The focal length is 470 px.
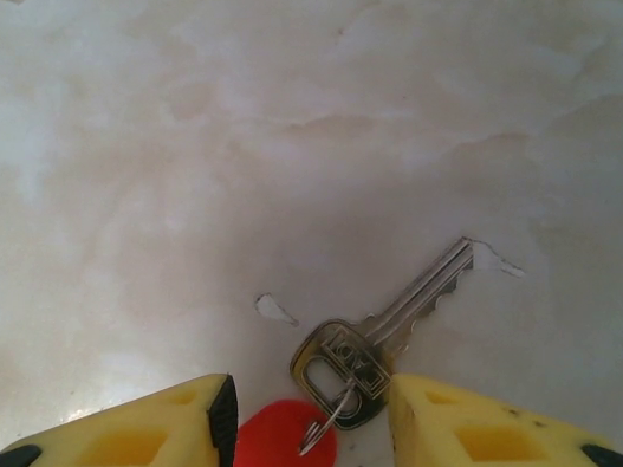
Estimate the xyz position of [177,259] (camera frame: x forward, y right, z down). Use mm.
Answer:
(115, -33, 6)

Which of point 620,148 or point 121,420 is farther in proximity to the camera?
point 620,148

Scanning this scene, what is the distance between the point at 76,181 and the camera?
0.387ft

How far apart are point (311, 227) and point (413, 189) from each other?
26 mm

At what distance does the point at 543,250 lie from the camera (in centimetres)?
10.9

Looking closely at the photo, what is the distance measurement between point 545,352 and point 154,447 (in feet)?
0.284

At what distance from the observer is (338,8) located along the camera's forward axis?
0.114 metres

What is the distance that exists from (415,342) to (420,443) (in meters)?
0.043

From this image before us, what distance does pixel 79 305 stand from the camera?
0.385 ft

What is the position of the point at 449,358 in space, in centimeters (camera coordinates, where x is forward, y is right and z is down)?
(11.0, 3.2, 2.9)

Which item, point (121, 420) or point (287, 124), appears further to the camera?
point (287, 124)

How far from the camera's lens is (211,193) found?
115 mm

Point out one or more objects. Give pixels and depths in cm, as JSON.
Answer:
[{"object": "key", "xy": [377, 337], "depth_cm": 11.1}]

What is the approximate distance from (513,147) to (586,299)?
0.039 m

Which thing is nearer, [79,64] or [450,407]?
[450,407]

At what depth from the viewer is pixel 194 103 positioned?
116 millimetres

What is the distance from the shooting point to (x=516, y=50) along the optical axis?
0.361 feet

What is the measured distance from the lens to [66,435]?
0.224ft
